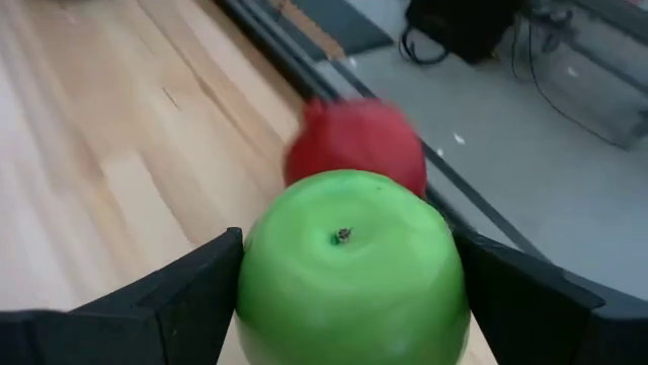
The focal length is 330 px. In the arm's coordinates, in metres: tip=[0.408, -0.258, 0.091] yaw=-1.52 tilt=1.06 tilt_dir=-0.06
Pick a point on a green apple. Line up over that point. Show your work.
Green apple: at (351, 269)
Going straight down, the gripper lands at: (354, 241)
Gap right in the picture: about -0.008 m
Gap up in the picture: about -0.021 m
Picture right, in the arm's axes = (cos(yaw), sin(yaw)) = (cos(-1.52), sin(-1.52)) = (0.051, -0.999)
Picture up, in the arm's axes = (-sin(yaw), cos(yaw)) = (0.999, 0.051)
Move = gap right * picture right + gap up * picture up = -0.008 * (0.051, -0.999) + (-0.021) * (0.999, 0.051) = (-0.021, 0.007) m
Goal = tip + move = (0.408, -0.258) + (-0.021, 0.007) = (0.387, -0.251) m
Length of the move = sqrt((-0.021)^2 + 0.007^2) = 0.022 m
Lined up already (within 0.02 m)? 0.022 >= 0.02, so no
